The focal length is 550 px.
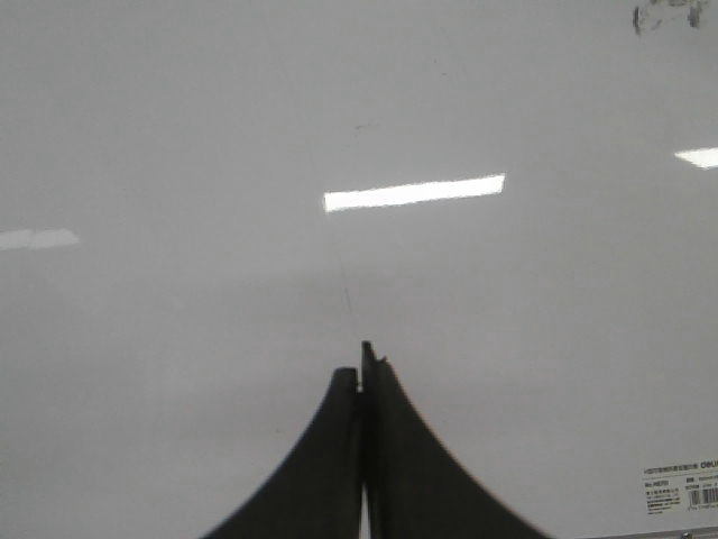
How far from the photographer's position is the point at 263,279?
306 mm

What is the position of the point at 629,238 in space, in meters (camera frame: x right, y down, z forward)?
(0.144, -0.009, 0.292)

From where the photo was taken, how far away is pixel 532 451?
28.7cm

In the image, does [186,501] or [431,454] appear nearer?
[431,454]

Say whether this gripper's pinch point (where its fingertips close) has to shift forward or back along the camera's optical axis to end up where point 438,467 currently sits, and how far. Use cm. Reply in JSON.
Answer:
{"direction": "back", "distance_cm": 4.0}

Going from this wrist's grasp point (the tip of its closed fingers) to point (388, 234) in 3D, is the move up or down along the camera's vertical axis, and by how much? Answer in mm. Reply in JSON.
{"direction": "up", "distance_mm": 44}

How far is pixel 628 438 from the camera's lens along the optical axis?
285 millimetres

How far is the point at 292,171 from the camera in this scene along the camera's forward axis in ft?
1.01

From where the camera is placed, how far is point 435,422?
29.1 centimetres

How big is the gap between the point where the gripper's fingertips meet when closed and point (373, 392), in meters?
0.02

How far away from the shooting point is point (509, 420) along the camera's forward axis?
0.947 ft

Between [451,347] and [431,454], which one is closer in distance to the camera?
[431,454]

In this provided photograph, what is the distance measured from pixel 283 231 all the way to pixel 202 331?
7.1cm

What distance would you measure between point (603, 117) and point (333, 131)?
14.5 cm

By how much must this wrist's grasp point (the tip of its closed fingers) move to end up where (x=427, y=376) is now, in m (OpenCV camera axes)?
(0.035, 0.031, 0.175)

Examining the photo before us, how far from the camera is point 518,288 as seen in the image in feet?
0.96

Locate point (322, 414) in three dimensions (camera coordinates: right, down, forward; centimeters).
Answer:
(-0.5, 2.6, 9.2)

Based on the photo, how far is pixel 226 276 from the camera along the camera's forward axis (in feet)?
1.01

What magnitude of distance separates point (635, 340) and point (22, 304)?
0.34 metres

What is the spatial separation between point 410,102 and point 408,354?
0.14 m

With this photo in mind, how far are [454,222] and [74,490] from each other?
0.836 ft

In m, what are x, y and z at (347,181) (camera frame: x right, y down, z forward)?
(-0.005, -0.042, 0.306)

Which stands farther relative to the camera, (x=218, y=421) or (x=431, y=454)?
(x=218, y=421)

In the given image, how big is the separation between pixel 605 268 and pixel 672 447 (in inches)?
3.79

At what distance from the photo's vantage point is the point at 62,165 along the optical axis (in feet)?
1.05
